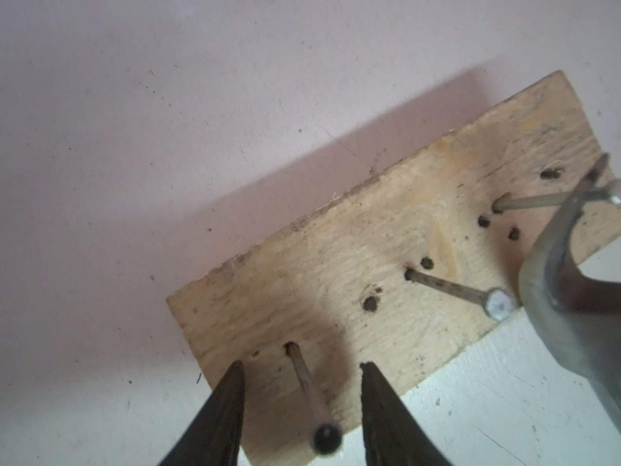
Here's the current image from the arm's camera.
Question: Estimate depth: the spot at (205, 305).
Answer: 98 millimetres

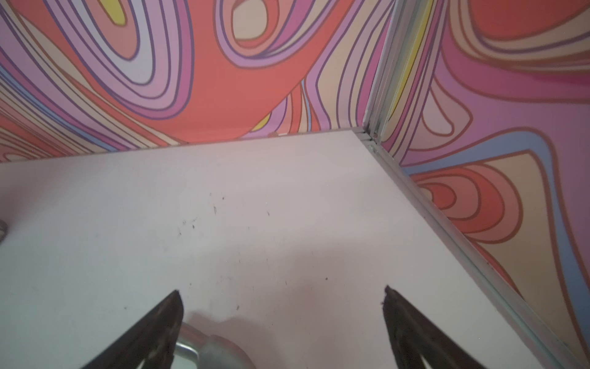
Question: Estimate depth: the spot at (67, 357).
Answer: 173 millimetres

